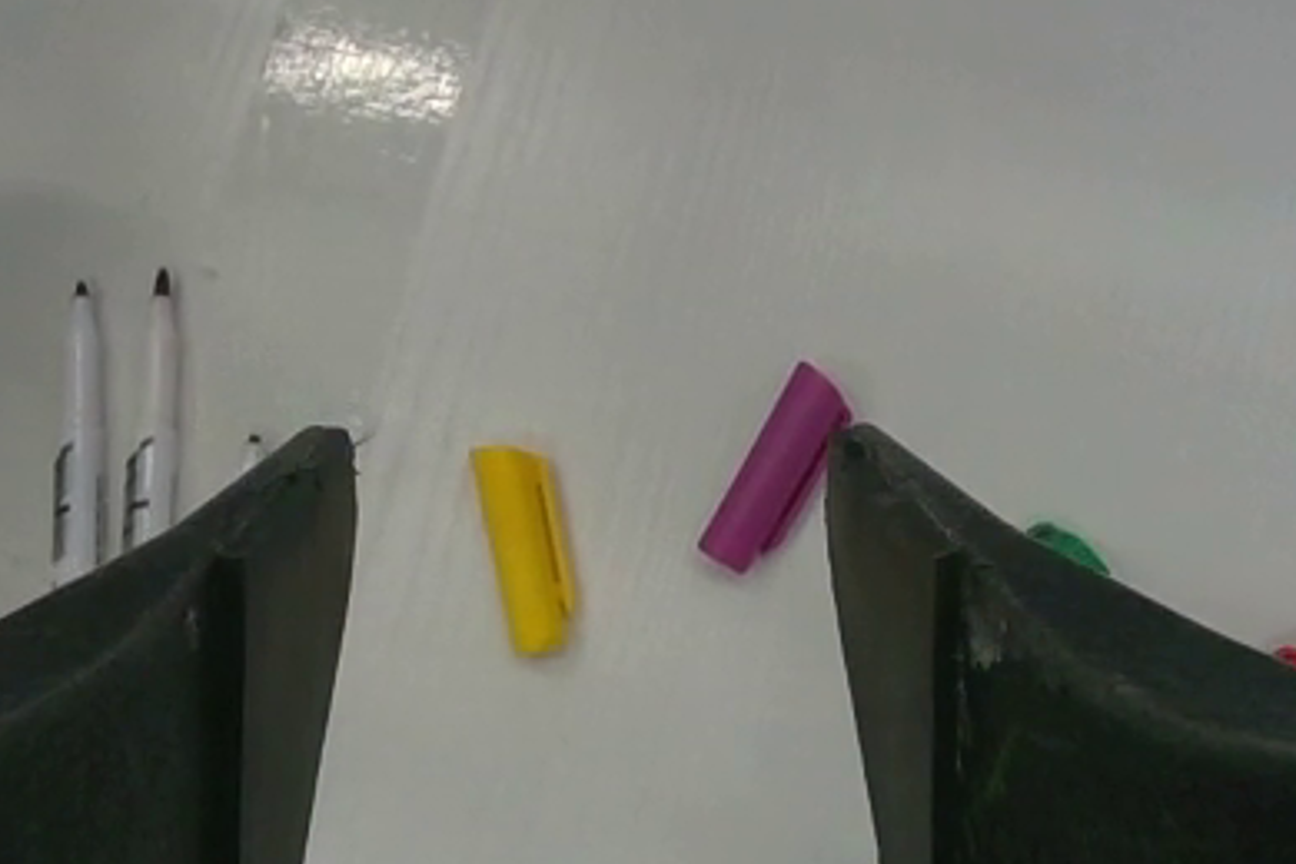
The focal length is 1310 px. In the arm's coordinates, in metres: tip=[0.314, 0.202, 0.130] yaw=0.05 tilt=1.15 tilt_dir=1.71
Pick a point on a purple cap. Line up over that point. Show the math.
Purple cap: at (785, 463)
Going straight down, the gripper lands at: (702, 535)
Error right in the picture ≈ 0.016 m
Error up in the picture ≈ 0.013 m
Picture right, in the arm's axes = (cos(yaw), sin(yaw)) = (cos(0.05), sin(0.05)) = (0.999, 0.050)
Picture up, in the arm's axes = (-sin(yaw), cos(yaw)) = (-0.050, 0.999)
Move = error right × picture right + error up × picture up = 0.016 × (0.999, 0.050) + 0.013 × (-0.050, 0.999) = (0.015, 0.014) m
New position = tip + move = (0.314, 0.202) + (0.015, 0.014) = (0.329, 0.216) m
Length of the move = √(0.015² + 0.014²) = 0.021 m
Lined up to begin with (within 0.02 m)? 0.021 ≥ 0.02, so no
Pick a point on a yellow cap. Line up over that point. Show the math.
Yellow cap: at (520, 500)
Going straight down, the gripper lands at: (702, 535)
Error right in the picture ≈ -0.036 m
Error up in the picture ≈ 0.008 m
Picture right, in the arm's axes = (cos(yaw), sin(yaw)) = (cos(0.05), sin(0.05)) = (0.999, 0.050)
Picture up, in the arm's axes = (-sin(yaw), cos(yaw)) = (-0.050, 0.999)
Move = error right × picture right + error up × picture up = -0.036 × (0.999, 0.050) + 0.008 × (-0.050, 0.999) = (-0.036, 0.006) m
New position = tip + move = (0.314, 0.202) + (-0.036, 0.006) = (0.278, 0.208) m
Length of the move = √((-0.036)² + 0.006²) = 0.036 m
Lined up to begin with (within 0.02 m)? 0.036 ≥ 0.02, so no
